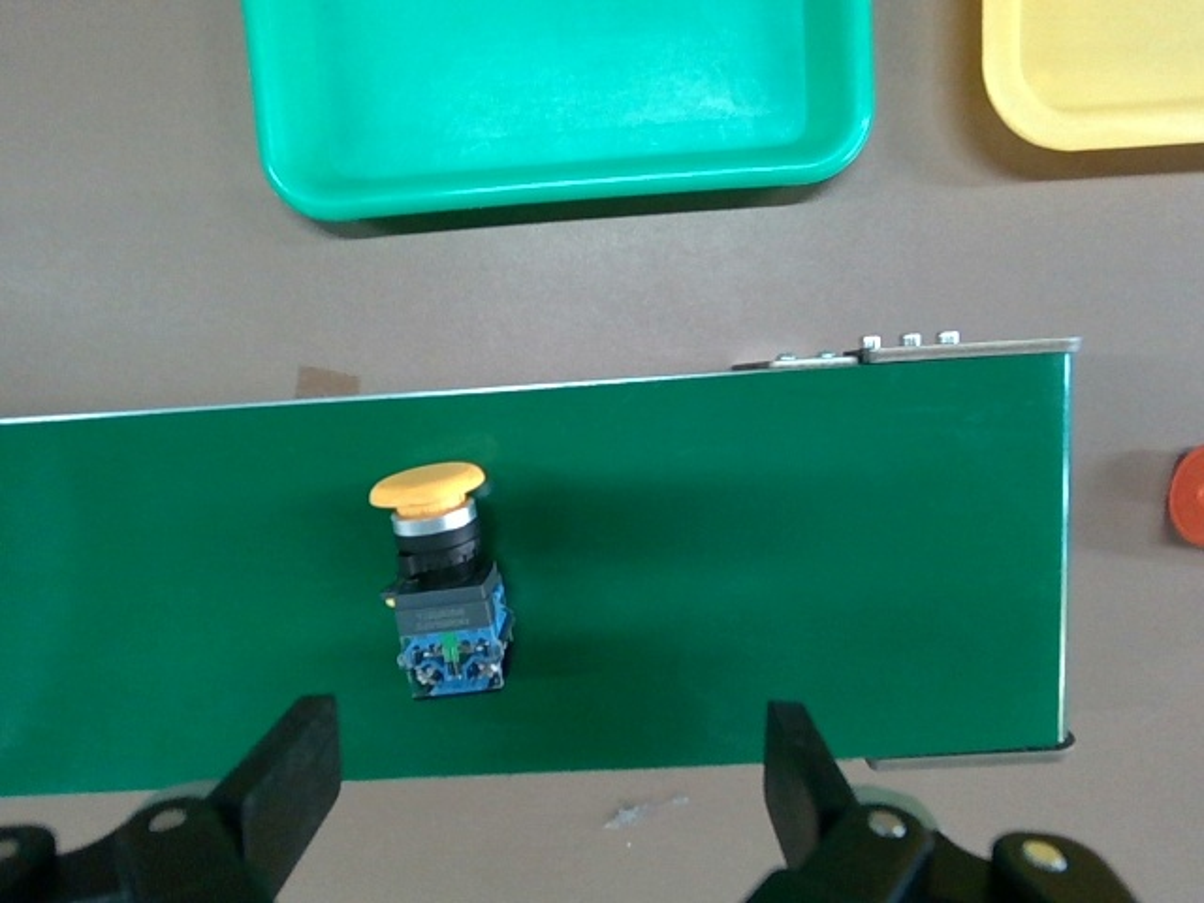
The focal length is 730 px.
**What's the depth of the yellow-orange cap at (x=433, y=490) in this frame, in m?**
The distance from the camera to the yellow-orange cap at (x=433, y=490) is 0.243 metres.

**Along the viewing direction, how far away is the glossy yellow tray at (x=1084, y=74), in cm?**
From where the picture was taken, the glossy yellow tray at (x=1084, y=74) is about 30.8 centimetres away.

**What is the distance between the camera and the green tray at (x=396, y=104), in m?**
The depth of the green tray at (x=396, y=104) is 0.319 metres.

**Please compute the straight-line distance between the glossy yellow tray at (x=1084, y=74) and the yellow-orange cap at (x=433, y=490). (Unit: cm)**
A straight line from the glossy yellow tray at (x=1084, y=74) to the yellow-orange cap at (x=433, y=490) would be 32.1 centimetres long.

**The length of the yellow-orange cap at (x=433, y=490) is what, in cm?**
The physical length of the yellow-orange cap at (x=433, y=490) comes to roughly 3.9 centimetres.

